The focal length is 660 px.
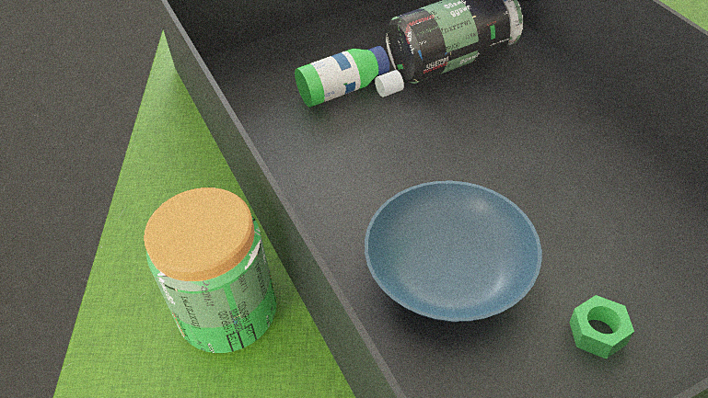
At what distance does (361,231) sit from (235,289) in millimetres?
164

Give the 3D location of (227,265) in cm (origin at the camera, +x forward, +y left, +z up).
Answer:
(45.0, 8.6, -4.5)

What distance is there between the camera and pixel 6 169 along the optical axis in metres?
2.030

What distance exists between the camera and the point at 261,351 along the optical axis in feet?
1.728

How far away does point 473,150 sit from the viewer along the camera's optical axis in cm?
66.0

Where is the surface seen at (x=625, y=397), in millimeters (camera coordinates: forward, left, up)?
(487, -198, -145)

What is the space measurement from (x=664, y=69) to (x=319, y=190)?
34.5cm

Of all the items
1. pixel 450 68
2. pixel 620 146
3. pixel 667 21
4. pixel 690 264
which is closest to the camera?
pixel 690 264

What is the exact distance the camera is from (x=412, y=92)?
2.371 ft

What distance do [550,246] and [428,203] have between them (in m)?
0.111

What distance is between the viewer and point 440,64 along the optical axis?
2.290ft

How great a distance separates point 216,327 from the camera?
0.491 m

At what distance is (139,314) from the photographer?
0.554 metres

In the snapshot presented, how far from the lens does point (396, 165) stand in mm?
651

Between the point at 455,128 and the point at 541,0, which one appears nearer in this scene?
the point at 455,128

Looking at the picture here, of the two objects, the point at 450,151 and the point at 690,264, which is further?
the point at 450,151

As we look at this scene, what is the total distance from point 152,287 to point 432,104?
0.343 metres
